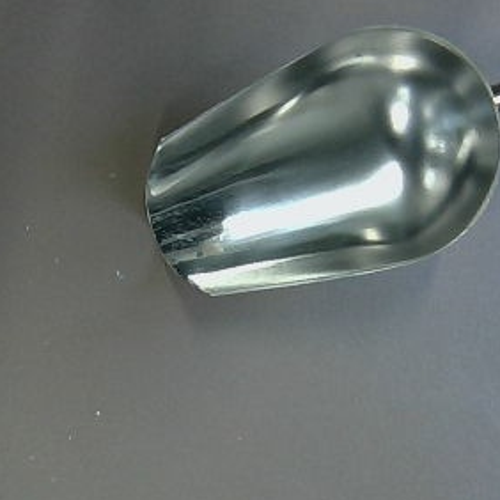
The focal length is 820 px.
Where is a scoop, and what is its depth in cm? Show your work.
Position in the image: (327, 190)
Opposite edges: (389, 29), (471, 225)
Apparent span = sqrt((471 - 389)^2 + (225 - 29)^2) = 212 px
Physical span: about 8.8 cm
Distance from the camera = focal length * physical span / apparent span = 820 * 8.8 / 212 = 34.0 cm
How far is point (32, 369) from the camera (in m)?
0.361
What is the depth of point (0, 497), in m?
0.362
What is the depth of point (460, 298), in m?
0.383
